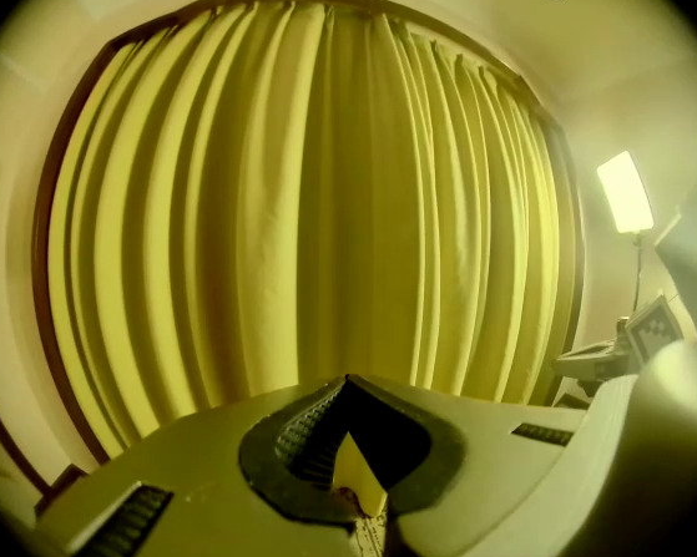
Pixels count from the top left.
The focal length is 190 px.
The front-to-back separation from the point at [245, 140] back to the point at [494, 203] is 12.0 inches.
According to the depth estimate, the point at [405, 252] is 18.9 inches from the camera.
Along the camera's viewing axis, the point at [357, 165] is 18.9 inches out.
